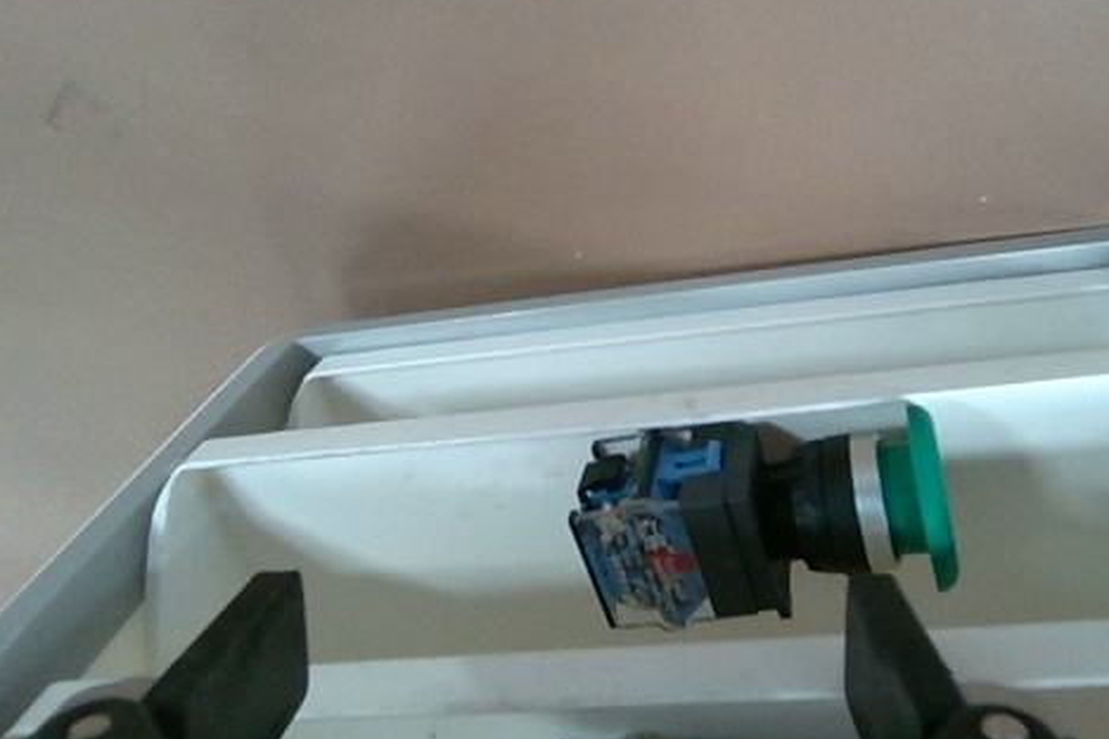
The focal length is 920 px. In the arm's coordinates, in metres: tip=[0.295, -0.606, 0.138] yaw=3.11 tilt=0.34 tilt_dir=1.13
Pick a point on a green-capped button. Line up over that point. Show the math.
Green-capped button: pixel (804, 510)
Where the gripper would land: (575, 627)
Gap right in the image ≈ 0.042 m
Gap up in the image ≈ 0.006 m
Image right, in the arm's axes = (cos(yaw), sin(yaw)) = (cos(3.11), sin(3.11)) = (-1.000, 0.032)
Image up, in the arm's axes = (-sin(yaw), cos(yaw)) = (-0.032, -1.000)
Move = gap right * image right + gap up * image up = 0.042 * (-1.000, 0.032) + 0.006 * (-0.032, -1.000) = (-0.042, -0.005) m
Target = tip + move = (0.295, -0.606) + (-0.042, -0.005) = (0.253, -0.611) m
Length of the move = sqrt((-0.042)^2 + (-0.005)^2) = 0.042 m
Lined up to begin with (within 0.02 m)? 0.042 >= 0.02, so no
